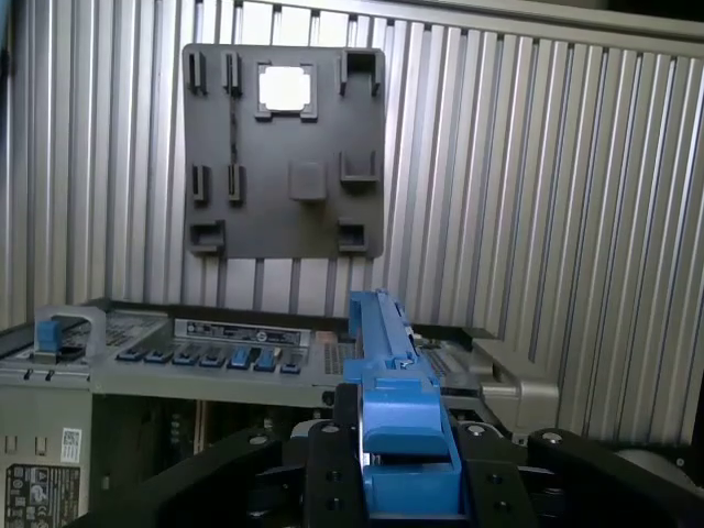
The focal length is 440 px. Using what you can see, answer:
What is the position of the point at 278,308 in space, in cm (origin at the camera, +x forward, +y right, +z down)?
(47.2, -7.8, 4.2)

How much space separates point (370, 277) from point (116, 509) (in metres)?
0.404

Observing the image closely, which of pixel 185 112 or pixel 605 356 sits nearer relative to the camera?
pixel 185 112

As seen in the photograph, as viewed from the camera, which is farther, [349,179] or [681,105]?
[681,105]

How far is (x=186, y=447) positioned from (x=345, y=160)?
1.149 ft

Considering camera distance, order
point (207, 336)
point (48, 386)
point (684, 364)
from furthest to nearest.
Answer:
point (684, 364), point (207, 336), point (48, 386)

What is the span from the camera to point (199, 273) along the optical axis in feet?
1.525

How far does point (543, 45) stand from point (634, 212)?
0.213m

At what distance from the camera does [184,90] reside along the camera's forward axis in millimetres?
440

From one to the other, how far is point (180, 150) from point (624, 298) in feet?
1.708

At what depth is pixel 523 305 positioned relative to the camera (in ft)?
1.608

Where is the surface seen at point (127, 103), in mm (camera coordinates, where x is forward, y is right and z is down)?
(446, -232, -172)

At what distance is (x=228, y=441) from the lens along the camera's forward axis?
0.353ft

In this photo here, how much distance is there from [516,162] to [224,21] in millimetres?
343

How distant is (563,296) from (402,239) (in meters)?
0.198

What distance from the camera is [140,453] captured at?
1.335 ft

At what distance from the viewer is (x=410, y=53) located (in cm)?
46.0

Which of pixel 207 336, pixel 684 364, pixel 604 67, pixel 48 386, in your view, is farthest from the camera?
pixel 684 364

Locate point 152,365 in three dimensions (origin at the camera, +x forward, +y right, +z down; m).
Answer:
(0.318, -0.146, 0.070)

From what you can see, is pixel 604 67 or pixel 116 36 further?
pixel 604 67

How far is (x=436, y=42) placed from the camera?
461 mm

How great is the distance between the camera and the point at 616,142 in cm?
48.5

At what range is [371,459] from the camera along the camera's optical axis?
0.107 meters
